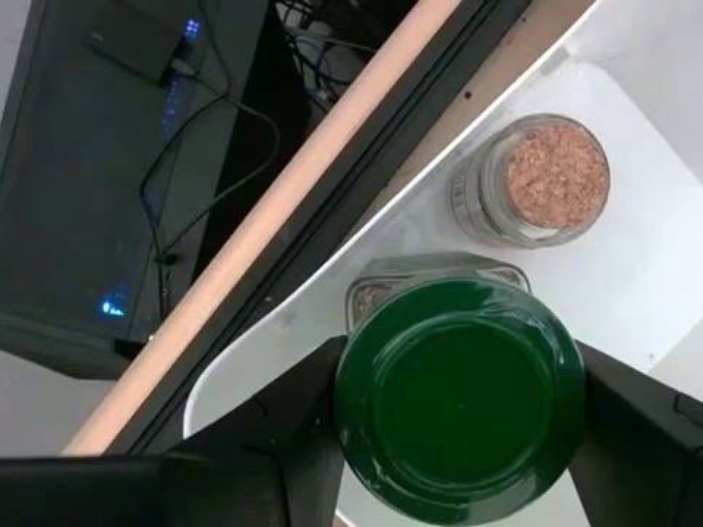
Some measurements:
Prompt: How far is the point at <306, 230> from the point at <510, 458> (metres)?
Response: Close to 0.109 meters.

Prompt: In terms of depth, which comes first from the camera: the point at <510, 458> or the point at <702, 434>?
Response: The point at <702, 434> is closer.

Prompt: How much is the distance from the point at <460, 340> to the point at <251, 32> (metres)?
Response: I get 0.544 meters.

